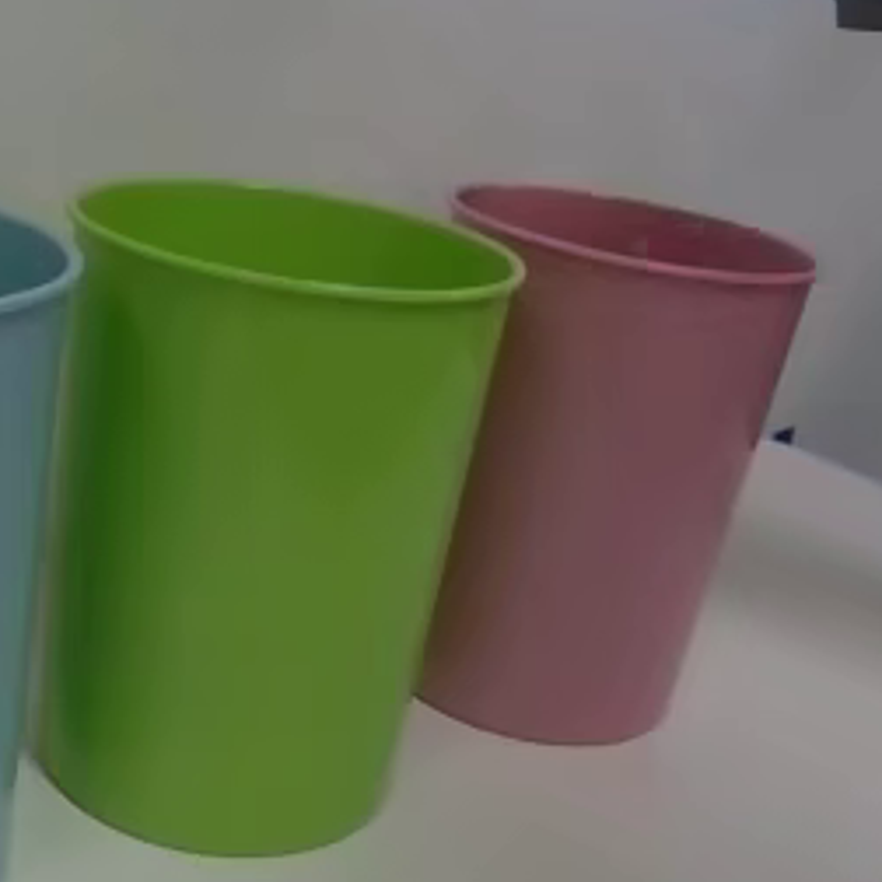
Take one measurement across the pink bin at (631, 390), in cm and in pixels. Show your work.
Real size: about 25.5 cm
Edges: (600, 741), (635, 203)
Size in pixels = sqrt((635 - 600)^2 + (741 - 203)^2) = 539 px
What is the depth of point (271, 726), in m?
0.483
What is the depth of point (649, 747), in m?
0.608
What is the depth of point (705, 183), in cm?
88.9
